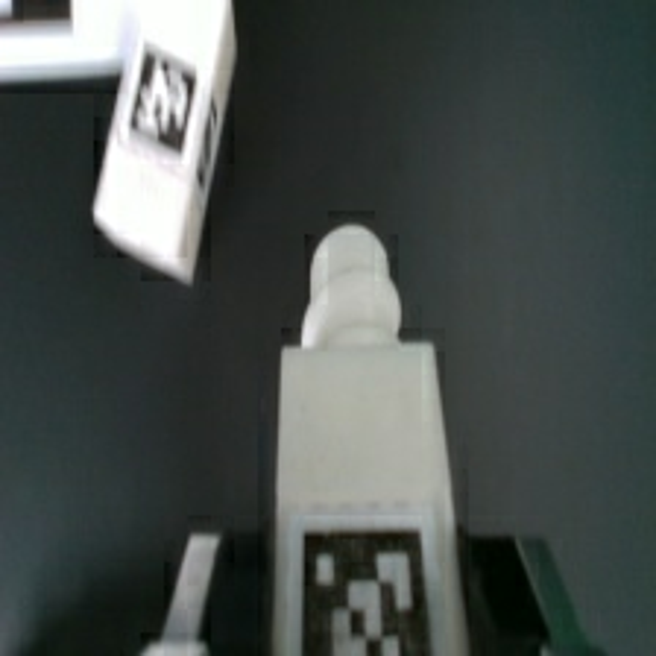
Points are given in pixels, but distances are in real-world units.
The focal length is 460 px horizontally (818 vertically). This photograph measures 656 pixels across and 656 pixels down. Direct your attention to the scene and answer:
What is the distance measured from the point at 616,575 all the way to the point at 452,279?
0.10 m

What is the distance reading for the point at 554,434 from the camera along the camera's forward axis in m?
0.21

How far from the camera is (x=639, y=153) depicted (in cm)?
22.8

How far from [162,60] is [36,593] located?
0.404 feet

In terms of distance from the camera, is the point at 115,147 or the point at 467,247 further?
the point at 467,247

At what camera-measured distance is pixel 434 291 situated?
0.21 metres

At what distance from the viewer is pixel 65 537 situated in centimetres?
17.9

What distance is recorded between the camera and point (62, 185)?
19.1 centimetres

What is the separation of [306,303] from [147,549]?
8.4 centimetres

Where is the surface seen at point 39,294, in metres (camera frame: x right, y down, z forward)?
(-0.117, -0.006, 0.186)

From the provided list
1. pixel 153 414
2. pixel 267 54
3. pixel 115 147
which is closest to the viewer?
pixel 115 147

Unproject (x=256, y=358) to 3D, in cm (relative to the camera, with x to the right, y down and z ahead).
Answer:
(-3.2, 0.9, 19.5)

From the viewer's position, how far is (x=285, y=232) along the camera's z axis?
0.662 feet

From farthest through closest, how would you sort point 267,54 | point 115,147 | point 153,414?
point 267,54, point 153,414, point 115,147

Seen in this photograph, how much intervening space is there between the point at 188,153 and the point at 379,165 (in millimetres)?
85

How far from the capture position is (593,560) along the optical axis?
20.8 centimetres

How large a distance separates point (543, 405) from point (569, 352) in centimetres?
2.0

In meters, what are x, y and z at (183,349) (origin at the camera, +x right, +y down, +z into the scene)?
(-0.062, 0.006, 0.191)

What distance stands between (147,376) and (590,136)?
21.3cm

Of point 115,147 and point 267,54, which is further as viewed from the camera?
point 267,54

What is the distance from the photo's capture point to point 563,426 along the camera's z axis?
21.1cm

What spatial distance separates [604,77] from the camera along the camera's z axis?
9.04 inches

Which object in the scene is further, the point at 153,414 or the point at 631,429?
the point at 631,429
